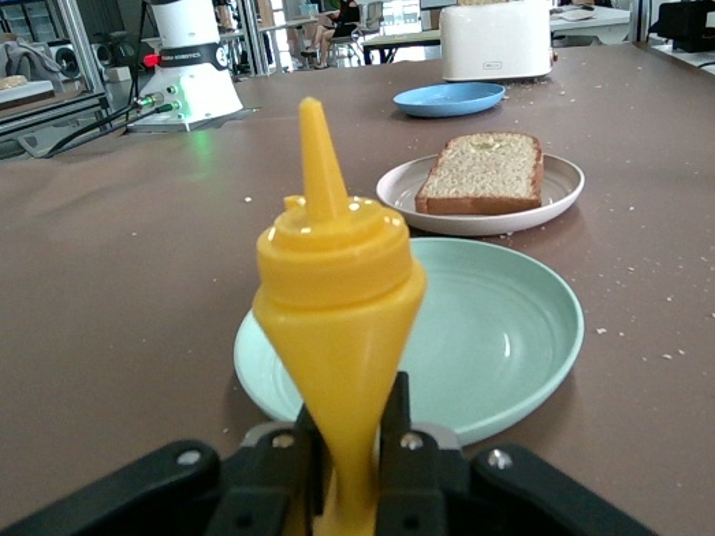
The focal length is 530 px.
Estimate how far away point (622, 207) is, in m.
0.480
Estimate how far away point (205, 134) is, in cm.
95.8
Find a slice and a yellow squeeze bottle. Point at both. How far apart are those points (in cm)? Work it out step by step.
Slice: at (483, 171), depth ≈ 51.8 cm
Yellow squeeze bottle: at (338, 289), depth ≈ 10.5 cm
Difference across the image ≈ 10.9 cm
Depth difference = 51.8 - 10.5 = 41.3 cm
Total distance = √(difference across the image² + depth difference²) = √(10.9² + 41.3²) = 42.7 cm
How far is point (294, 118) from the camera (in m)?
1.012
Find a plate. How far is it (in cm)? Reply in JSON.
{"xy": [548, 192], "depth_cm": 50.9}
